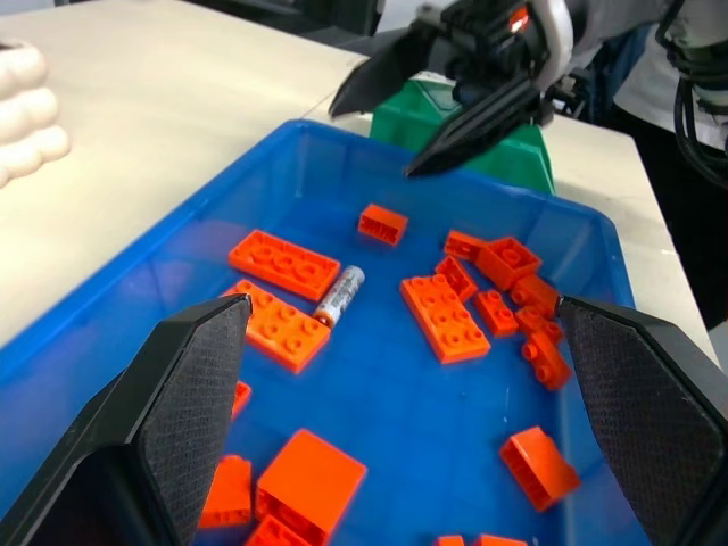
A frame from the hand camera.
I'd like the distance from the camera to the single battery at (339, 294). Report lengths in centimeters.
25.8 cm
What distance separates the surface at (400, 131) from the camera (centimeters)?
33.6 cm
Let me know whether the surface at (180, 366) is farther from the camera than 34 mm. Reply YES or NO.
YES
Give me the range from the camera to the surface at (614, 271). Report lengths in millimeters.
254 mm
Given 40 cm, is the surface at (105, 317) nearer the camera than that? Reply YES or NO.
YES
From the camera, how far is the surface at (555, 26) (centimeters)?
22.2 cm
